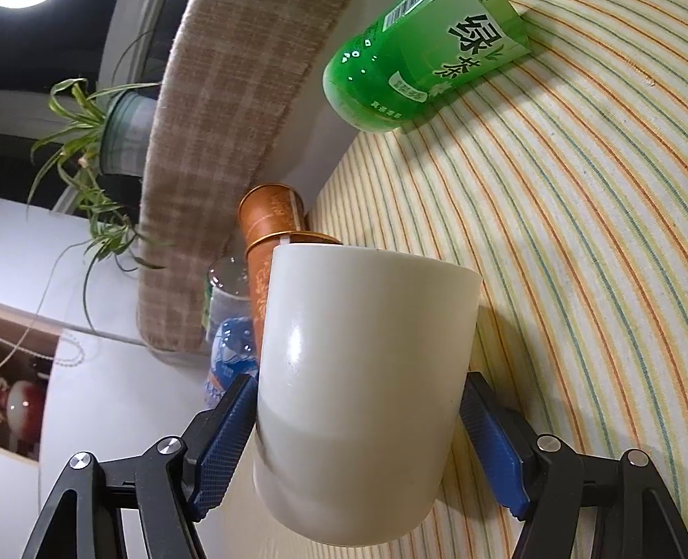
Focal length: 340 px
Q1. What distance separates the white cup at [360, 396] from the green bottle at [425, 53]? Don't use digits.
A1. six inches

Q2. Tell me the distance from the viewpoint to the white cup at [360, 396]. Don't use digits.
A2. three inches

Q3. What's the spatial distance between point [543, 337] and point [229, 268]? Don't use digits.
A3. fifteen inches

